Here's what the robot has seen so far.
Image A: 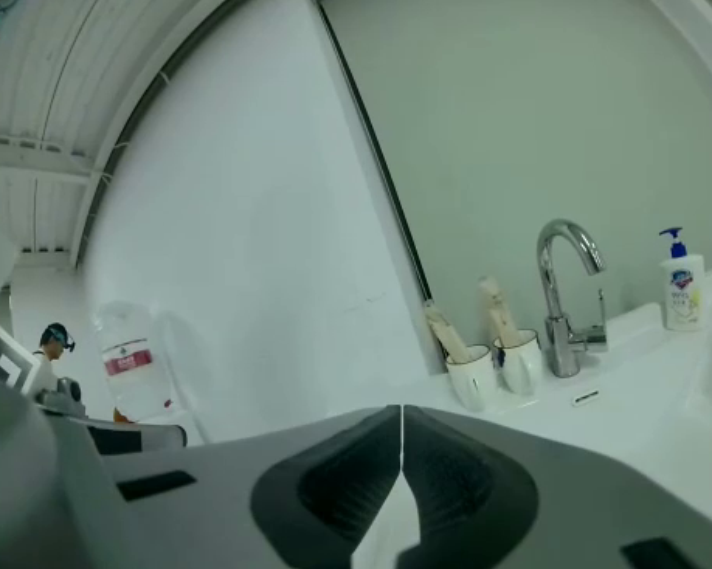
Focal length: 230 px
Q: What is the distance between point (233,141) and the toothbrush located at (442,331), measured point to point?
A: I get 84 centimetres.
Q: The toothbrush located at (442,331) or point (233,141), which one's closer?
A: The toothbrush located at (442,331), I think.
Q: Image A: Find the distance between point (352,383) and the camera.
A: Somewhere near 52 centimetres.
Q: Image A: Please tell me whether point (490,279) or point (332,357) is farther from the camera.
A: The more distant is point (332,357).
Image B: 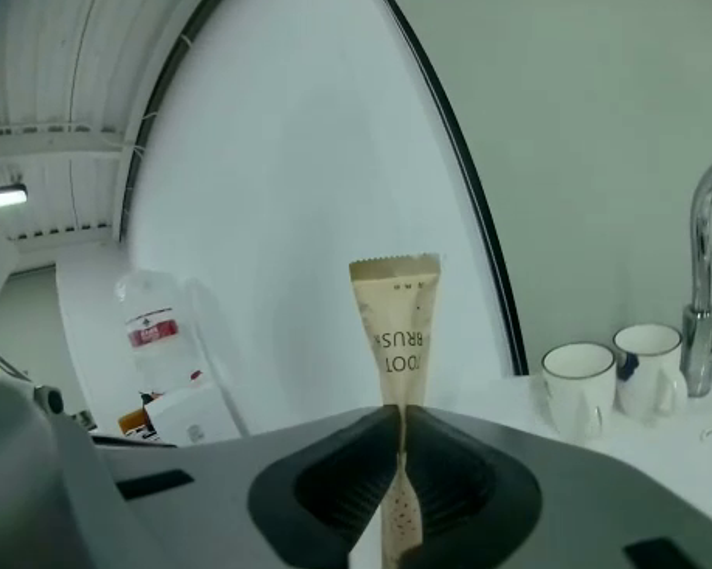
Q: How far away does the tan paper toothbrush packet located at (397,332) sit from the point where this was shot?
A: It's about 11 centimetres away.
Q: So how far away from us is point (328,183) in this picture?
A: Roughly 41 centimetres from the viewpoint.
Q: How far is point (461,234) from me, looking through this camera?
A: The camera is 28 centimetres from point (461,234).
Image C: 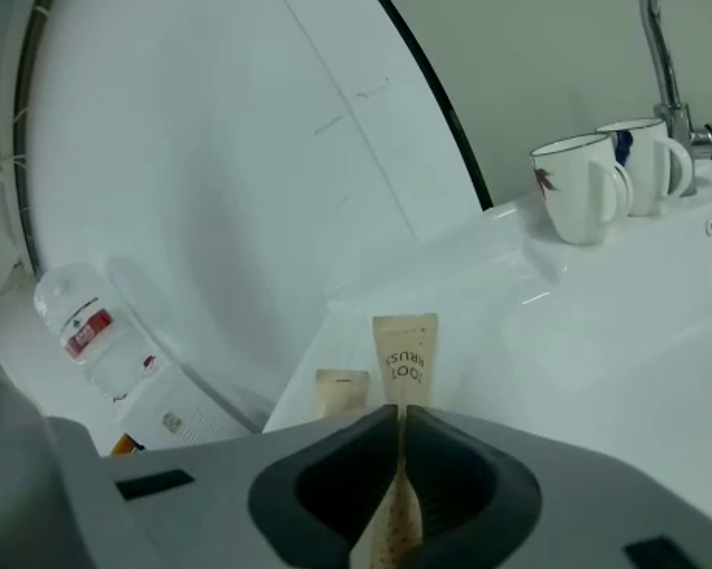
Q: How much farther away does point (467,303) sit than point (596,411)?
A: 13 centimetres, approximately.
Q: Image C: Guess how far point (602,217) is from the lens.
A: About 13 centimetres.
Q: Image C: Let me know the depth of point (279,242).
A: The depth is 38 centimetres.
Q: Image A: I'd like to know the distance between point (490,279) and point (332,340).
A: roughly 37 centimetres
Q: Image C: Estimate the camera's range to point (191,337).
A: Its depth is about 66 centimetres.
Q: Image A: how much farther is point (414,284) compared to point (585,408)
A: Something like 35 centimetres.
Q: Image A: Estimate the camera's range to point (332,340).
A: I'd estimate 54 centimetres.
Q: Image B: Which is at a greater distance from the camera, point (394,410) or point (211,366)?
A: The more distant is point (211,366).
